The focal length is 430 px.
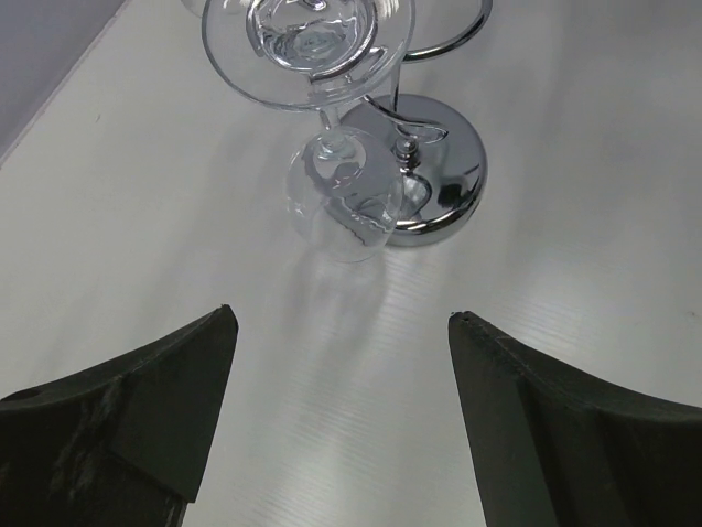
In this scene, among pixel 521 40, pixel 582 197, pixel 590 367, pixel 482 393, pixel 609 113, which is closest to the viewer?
pixel 482 393

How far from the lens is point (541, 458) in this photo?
0.263ft

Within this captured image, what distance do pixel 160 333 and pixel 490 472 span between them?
303mm

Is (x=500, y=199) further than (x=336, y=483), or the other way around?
(x=500, y=199)

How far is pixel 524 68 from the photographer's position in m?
0.426

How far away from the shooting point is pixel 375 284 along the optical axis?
35.4cm

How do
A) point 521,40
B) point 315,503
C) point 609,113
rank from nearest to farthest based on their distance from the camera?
point 315,503 → point 609,113 → point 521,40

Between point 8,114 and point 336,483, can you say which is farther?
point 8,114

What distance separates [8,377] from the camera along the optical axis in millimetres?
337

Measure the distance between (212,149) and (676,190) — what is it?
1.377ft

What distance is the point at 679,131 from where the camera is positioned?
0.396m

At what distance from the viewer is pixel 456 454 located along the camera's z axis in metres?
0.308

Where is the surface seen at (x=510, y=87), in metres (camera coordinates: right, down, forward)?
(0.156, -0.171, 0.419)

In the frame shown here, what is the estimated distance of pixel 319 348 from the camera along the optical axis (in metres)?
0.337

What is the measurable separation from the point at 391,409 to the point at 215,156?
27.3cm

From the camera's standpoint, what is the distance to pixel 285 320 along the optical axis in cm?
34.6

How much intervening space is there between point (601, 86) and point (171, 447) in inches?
18.76

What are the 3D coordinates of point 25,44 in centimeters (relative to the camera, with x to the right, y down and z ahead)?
(-30.3, -20.4, 40.3)

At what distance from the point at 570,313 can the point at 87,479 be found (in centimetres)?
34.6

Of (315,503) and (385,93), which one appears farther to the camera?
(385,93)

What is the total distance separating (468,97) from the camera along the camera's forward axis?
41.6 centimetres

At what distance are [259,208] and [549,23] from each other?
1.169ft

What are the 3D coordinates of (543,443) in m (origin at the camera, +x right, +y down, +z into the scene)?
(0.036, 0.034, 0.079)
